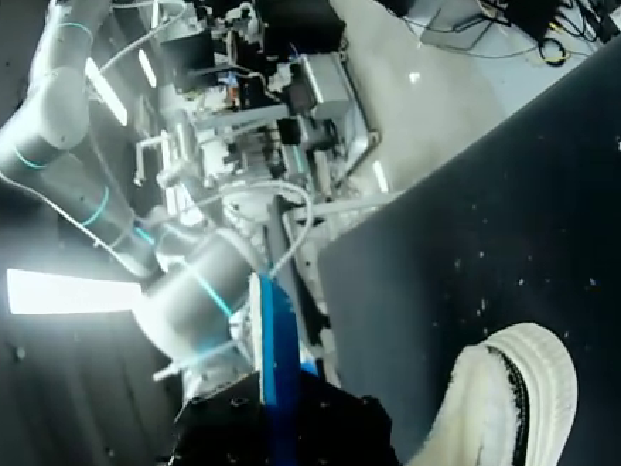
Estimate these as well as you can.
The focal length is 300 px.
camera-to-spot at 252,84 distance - 2.3 m.
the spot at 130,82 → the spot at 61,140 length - 5.6 m.
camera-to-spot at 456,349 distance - 0.2 m.
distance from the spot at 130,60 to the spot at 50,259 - 4.3 m.
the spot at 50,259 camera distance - 2.1 m.
